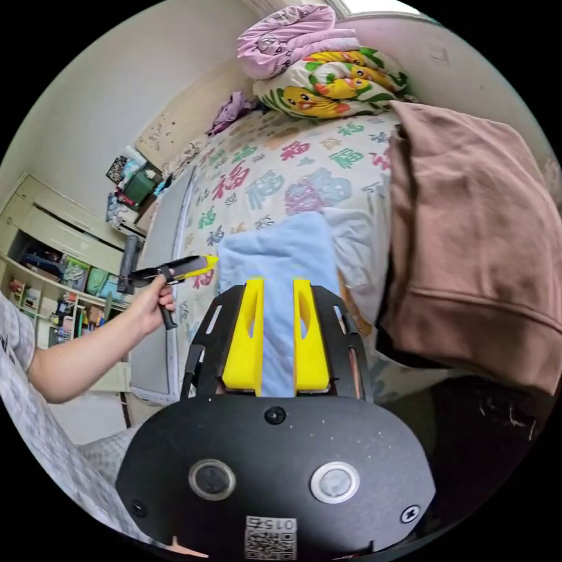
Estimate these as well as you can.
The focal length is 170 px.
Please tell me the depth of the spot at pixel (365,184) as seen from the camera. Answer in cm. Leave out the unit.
44.5
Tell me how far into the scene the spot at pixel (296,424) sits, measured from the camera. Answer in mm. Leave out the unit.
41
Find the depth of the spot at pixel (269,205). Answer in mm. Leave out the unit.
590
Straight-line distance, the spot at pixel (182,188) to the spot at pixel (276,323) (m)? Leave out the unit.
1.501
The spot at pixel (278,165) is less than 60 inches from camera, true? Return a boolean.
True
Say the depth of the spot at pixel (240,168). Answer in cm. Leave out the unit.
82.0
